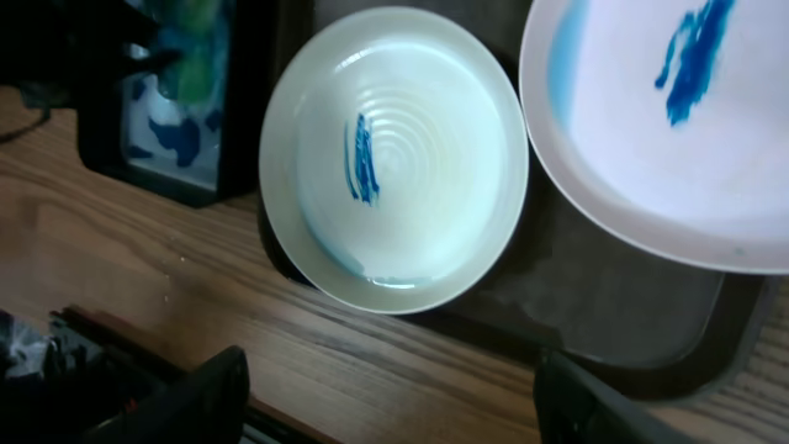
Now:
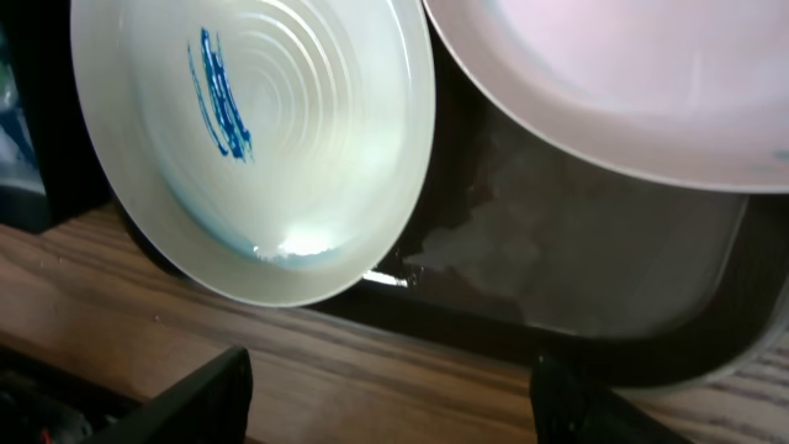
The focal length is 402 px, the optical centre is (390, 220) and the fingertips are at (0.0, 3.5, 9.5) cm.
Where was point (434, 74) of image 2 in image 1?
[528, 171]
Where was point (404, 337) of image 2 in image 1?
[473, 348]
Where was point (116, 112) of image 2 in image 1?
[279, 160]
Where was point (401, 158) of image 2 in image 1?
[490, 222]
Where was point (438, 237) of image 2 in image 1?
[507, 279]
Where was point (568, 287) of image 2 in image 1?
[598, 325]
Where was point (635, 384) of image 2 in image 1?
[637, 397]
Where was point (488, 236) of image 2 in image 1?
[545, 283]
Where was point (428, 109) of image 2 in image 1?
[517, 192]
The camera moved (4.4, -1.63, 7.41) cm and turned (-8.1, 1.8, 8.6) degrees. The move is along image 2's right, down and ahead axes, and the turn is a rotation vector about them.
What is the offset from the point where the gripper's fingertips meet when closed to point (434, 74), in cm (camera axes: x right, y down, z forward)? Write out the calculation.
Same point in image 1: (528, 171)
Lens distortion: small
With the camera's turn undone = (528, 171) rotated by (8.1, -1.8, -8.6) degrees = (505, 93)
Disparity in x = 505 − 434 = 71 px
Pixels from centre = 505 − 390 = 115 px
Depth = (focal length × move right − pixels from centre × move ahead) / disparity = (402 × 4.4 − 115 × 7.41) / 71 = (1768.8 − 852.15) / 71 = 916.65 / 71 = 12.9 cm
Right of the camera = (x − centre x) × depth / focal length = (434 − 390) × 12.9 / 402 = 1.4 cm
Down from the camera = (y − centre y) × depth / focal length = (74 − 220) × 12.9 / 402 = -4.7 cm
From the fingertips = (right, down, depth) − fingertips = (1.4, -4.7, 12.9) − (0.0, 3.5, 9.5) = (1.4, -8.2, 3.4) cm
Between the fingers? no
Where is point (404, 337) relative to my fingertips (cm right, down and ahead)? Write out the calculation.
Same point in image 1: (473, 348)
Lens distortion: small
With the camera's turn undone = (473, 348) rotated by (8.1, -1.8, -8.6) degrees = (471, 275)
Disparity in x = 471 − 404 = 67 px
Pixels from centre = 471 − 390 = 81 px
Depth = (focal length × move right − pixels from centre × move ahead) / disparity = (402 × 4.4 − 81 × 7.41) / 67 = (1768.8 − 600.21) / 67 = 1168.59 / 67 = 17.4 cm
Right of the camera = (x − centre x) × depth / focal length = (404 − 390) × 17.4 / 402 = 0.6 cm
Down from the camera = (y − centre y) × depth / focal length = (337 − 220) × 17.4 / 402 = 5.1 cm
From the fingertips = (right, down, depth) − fingertips = (0.6, 5.1, 17.4) − (0.0, 3.5, 9.5) = (0.6, 1.6, 7.9) cm
Between the fingers? no
